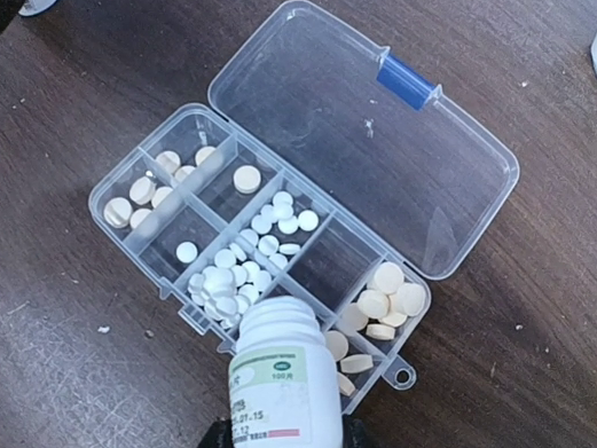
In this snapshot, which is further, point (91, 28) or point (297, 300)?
point (91, 28)

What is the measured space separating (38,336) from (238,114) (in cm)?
13.3

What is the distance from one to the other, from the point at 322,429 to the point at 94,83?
0.187 m

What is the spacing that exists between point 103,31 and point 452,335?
0.784 ft

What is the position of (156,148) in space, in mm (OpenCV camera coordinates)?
(-61, -33, 158)

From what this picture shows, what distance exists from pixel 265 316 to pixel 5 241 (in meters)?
0.132

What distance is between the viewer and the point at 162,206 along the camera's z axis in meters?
0.143

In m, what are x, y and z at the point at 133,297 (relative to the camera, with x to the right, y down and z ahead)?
(-0.065, 0.029, 0.142)

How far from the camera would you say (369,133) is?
7.05 inches

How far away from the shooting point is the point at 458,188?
0.176 meters

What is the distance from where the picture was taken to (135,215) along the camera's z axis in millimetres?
149

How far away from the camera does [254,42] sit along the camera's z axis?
18.6 cm

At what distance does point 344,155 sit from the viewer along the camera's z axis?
0.570 feet

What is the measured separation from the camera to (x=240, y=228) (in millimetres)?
151

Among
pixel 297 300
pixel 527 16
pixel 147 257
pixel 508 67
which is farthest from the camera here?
pixel 527 16

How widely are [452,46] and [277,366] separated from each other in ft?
0.698

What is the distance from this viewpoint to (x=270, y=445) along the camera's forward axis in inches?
2.83

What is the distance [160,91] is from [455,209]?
0.498ft

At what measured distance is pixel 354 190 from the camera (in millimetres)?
168

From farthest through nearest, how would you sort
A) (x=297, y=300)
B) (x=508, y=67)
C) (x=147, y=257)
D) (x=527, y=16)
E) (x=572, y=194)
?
(x=527, y=16)
(x=508, y=67)
(x=572, y=194)
(x=147, y=257)
(x=297, y=300)

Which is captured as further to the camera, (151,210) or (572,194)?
(572,194)

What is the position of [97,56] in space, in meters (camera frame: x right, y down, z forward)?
(-0.108, -0.091, 0.178)

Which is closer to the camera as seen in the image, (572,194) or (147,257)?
(147,257)
